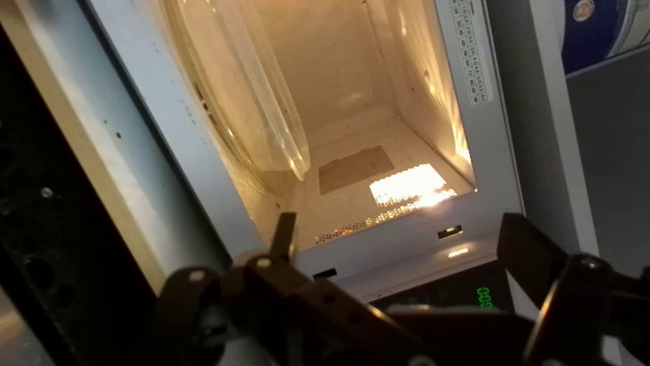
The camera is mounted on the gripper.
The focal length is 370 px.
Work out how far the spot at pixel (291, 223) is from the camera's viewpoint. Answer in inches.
Its depth is about 5.7 inches.
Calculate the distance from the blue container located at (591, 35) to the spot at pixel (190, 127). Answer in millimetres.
That's roughly 380 millimetres.
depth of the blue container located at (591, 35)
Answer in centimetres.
I'd estimate 35.2 centimetres.
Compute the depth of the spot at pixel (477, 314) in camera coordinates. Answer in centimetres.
Roughly 9.5 centimetres.
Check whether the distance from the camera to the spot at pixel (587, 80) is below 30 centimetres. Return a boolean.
False
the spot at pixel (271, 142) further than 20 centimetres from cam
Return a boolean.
True
